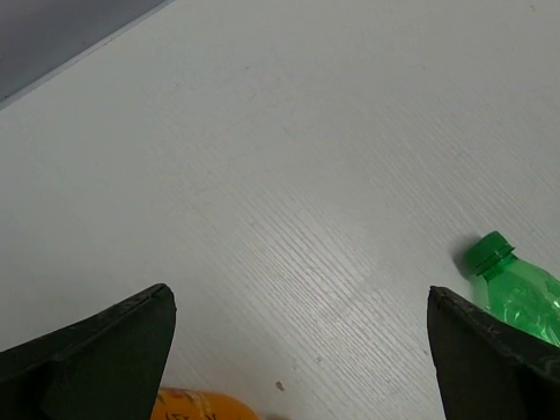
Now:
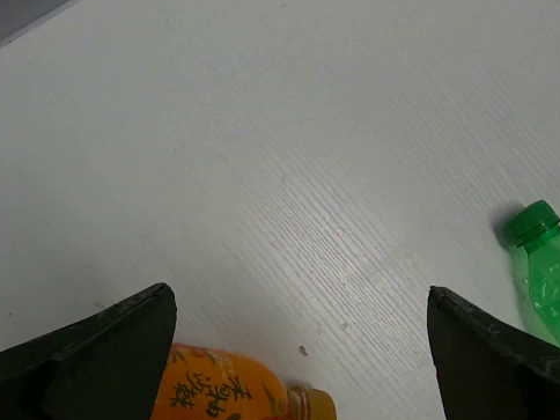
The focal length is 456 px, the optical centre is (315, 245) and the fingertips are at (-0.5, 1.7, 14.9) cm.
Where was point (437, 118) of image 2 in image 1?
[395, 160]
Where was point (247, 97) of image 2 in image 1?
[216, 151]
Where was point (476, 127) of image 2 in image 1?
[431, 167]
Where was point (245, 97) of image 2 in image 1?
[215, 151]
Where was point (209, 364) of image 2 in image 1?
[188, 404]
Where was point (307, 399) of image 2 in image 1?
out of view
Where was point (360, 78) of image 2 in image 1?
[321, 127]
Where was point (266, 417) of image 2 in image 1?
out of view
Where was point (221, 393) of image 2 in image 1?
out of view
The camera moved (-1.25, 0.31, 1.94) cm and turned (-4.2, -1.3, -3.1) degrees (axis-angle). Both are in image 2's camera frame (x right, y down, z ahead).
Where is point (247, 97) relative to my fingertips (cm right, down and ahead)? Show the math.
Match in image 1: (216, 151)
Lens distortion: small, but there's too little parallax to triangulate reliably
Depth ~ 28.5 cm
Right of the camera = (x - centre x) * depth / focal length = (247 - 315) * 28.5 / 456 = -4.2 cm
Down from the camera = (y - centre y) * depth / focal length = (97 - 245) * 28.5 / 456 = -9.2 cm
From the fingertips = (right, down, depth) - fingertips = (-4.2, -9.2, 28.5) - (-0.5, 1.7, 14.9) = (-3.7, -10.9, 13.6) cm
Would the fingertips close on that exact spot? no
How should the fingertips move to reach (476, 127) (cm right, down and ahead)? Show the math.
Match in image 1: (431, 167)
Lens distortion: small
With the camera's turn undone = (431, 167) rotated by (4.2, 1.3, 3.1) degrees = (449, 138)
Shift in x = 449 - 476 = -27 px
Pixels from centre = 449 - 315 = 134 px
Depth = (focal length * move right - pixels from centre * move ahead) / shift = (456 * (-1.25) - 134 * 1.94) / (-27) = (-570 - 259.96) / (-27) = -829.96 / (-27) = 30.7 cm
Right of the camera = (x - centre x) * depth / focal length = (476 - 315) * 30.7 / 456 = 10.8 cm
Down from the camera = (y - centre y) * depth / focal length = (127 - 245) * 30.7 / 456 = -7.9 cm
From the fingertips = (right, down, depth) - fingertips = (10.8, -7.9, 30.7) - (-0.5, 1.7, 14.9) = (11.3, -9.6, 15.8) cm
Would the fingertips close on that exact spot? no
